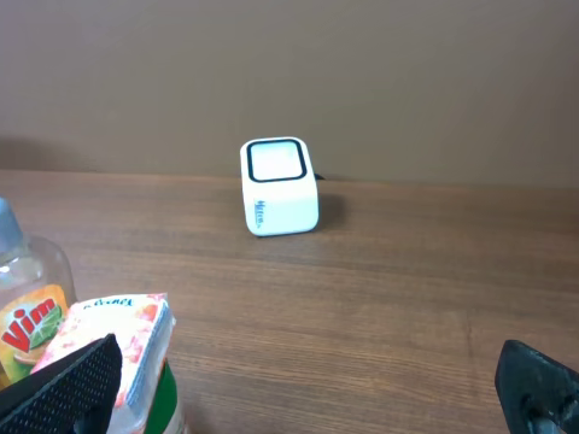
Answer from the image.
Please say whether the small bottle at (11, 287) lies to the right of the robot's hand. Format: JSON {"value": false}
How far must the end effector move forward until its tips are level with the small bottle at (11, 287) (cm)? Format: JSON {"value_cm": 11.0}
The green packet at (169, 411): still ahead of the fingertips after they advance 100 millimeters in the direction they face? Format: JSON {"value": false}
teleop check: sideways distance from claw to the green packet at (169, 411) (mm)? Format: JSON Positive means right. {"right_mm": -74}
